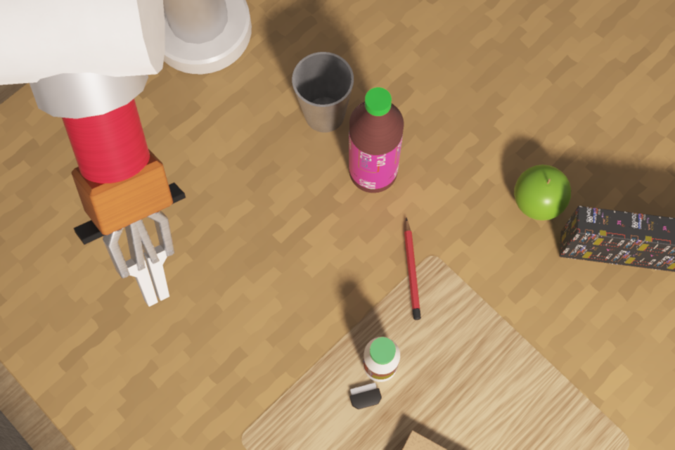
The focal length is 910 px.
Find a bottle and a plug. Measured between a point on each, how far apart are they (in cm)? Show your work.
Bottle: pixel (381, 358), depth ≈ 104.5 cm
Plug: pixel (365, 396), depth ≈ 111.2 cm
Gap across the image ≈ 5.8 cm
Depth gap = 111.2 − 104.5 = 6.7 cm
Distance = √(gap across the image² + depth gap²) = √(5.8² + 6.7²) = 8.9 cm
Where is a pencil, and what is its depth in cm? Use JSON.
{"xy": [412, 272], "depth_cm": 116.4}
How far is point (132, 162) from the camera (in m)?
0.69
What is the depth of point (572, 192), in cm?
120.9
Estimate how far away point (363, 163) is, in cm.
112.6
